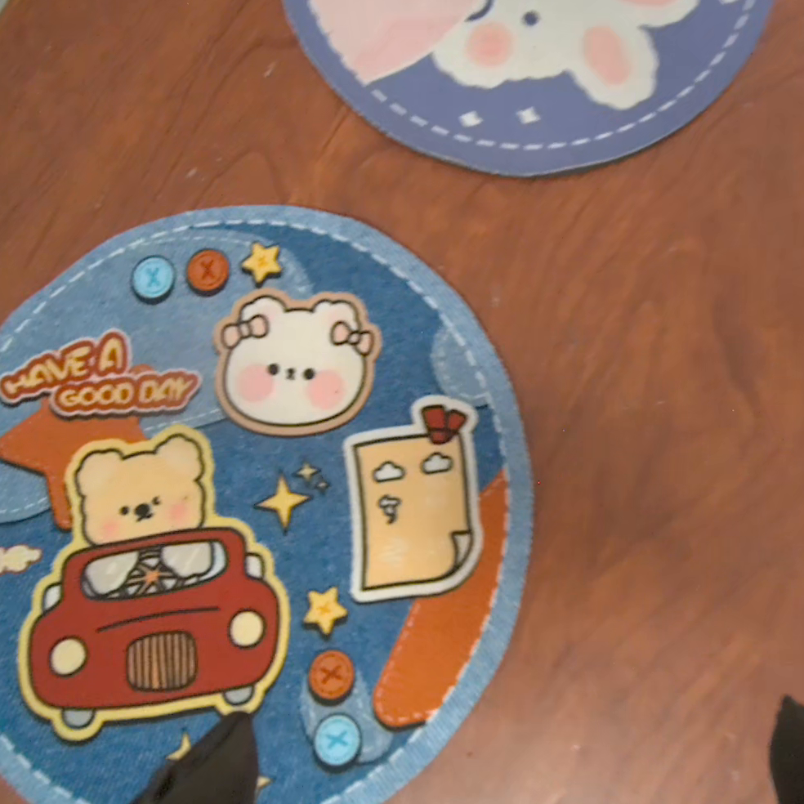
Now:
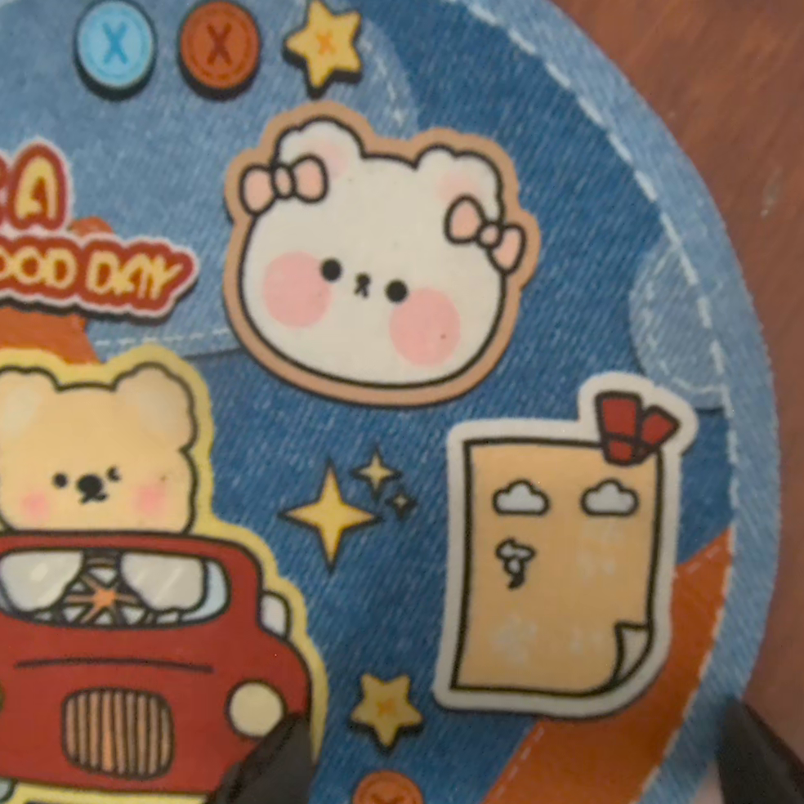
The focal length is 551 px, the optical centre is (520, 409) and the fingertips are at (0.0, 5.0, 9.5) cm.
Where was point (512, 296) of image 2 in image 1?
[370, 366]
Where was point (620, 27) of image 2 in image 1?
[408, 232]
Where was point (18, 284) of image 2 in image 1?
[100, 405]
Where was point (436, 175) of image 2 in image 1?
[324, 314]
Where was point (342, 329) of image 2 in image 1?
[281, 398]
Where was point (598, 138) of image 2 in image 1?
[403, 284]
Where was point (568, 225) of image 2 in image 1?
[394, 327]
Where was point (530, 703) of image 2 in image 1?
[409, 590]
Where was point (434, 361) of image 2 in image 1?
[332, 406]
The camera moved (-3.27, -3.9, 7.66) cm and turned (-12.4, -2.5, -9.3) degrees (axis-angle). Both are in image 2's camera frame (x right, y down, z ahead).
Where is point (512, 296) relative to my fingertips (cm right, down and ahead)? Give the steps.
Match in image 1: (370, 366)
Lens distortion: small
With the camera's turn undone = (370, 366) rotated by (12.4, 2.5, 9.3) degrees = (408, 221)
Shift in x = 408 - 512 = -104 px
Pixels from centre = 408 - 520 = -112 px
Depth = (focal length × move right - pixels from centre × move ahead) / shift = (551 × (-3.27) - (-112) × 7.66) / (-104) = (-1801.77 - (-857.92)) / (-104) = -943.85 / (-104) = 9.1 cm
Right of the camera ≈ -0.1 cm
Down from the camera ≈ -1.7 cm
Offset = (right, down, depth) - fingertips = (-0.1, -1.7, 9.1) - (0.0, 5.0, 9.5) = (-0.1, -6.7, -0.4) cm
Between the fingers? no
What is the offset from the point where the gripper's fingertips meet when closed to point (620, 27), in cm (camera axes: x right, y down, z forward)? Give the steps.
Match in image 1: (408, 232)
Lens distortion: small
With the camera's turn undone = (408, 232) rotated by (12.4, 2.5, 9.3) degrees = (466, 74)
Shift in x = 466 - 620 = -154 px
Pixels from centre = 466 - 520 = -54 px
Depth = (focal length × move right - pixels from centre × move ahead) / shift = (551 × (-3.27) - (-54) × 7.66) / (-154) = (-1801.77 - (-413.64)) / (-154) = -1388.13 / (-154) = 9.0 cm
Right of the camera ≈ 1.7 cm
Down from the camera ≈ -5.9 cm
Offset = (right, down, depth) - fingertips = (1.7, -5.9, 9.0) - (0.0, 5.0, 9.5) = (1.7, -10.9, -0.5) cm
Between the fingers? no
